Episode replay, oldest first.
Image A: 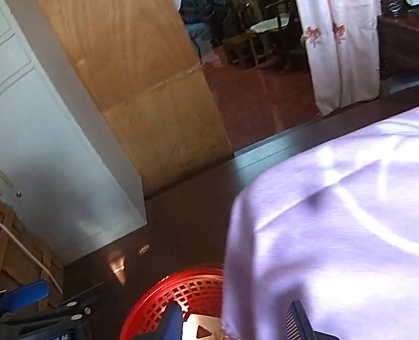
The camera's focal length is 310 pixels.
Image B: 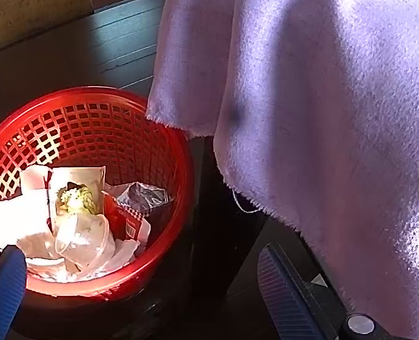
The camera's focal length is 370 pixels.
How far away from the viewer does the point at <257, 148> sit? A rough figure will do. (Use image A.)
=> 1636 mm
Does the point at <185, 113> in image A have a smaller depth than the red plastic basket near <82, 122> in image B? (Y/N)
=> N
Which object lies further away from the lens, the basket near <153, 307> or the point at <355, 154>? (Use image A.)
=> the basket near <153, 307>
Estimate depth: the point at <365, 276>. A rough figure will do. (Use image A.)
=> 121 mm
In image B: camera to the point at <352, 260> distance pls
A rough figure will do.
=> 139 mm
